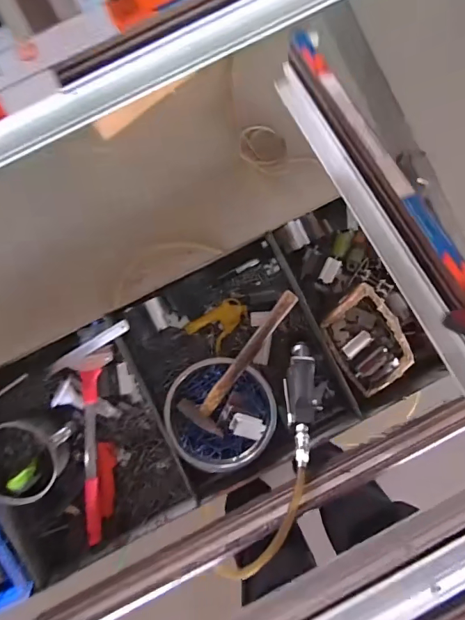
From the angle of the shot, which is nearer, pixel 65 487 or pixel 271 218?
pixel 65 487

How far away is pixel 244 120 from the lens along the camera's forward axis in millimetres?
1303

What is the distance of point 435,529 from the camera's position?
47.7cm

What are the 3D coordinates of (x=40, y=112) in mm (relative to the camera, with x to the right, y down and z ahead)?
(-193, -198, 409)

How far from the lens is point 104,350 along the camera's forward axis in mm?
777

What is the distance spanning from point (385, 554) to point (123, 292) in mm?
1070

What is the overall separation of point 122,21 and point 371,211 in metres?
0.365

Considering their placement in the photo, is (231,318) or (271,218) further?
(271,218)

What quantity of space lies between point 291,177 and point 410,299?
3.099 ft

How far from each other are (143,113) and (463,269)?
1.083 meters

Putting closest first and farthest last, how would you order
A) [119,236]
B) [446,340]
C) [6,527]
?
[446,340]
[6,527]
[119,236]

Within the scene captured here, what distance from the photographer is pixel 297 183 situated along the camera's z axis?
1.362m

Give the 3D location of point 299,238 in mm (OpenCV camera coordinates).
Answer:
(128, -136, 779)

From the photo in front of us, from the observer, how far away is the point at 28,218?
1.093m

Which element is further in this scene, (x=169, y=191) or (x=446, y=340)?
(x=169, y=191)

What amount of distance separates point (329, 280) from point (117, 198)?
784mm

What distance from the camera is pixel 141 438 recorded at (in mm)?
816

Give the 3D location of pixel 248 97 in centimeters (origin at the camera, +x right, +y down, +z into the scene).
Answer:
(5.1, -66.2, 126.8)

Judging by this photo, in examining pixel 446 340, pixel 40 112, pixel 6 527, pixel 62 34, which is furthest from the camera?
pixel 6 527

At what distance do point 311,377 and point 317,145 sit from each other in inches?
15.66

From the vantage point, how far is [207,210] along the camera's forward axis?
4.576 ft

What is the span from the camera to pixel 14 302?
1.132 m

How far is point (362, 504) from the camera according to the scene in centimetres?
77.5
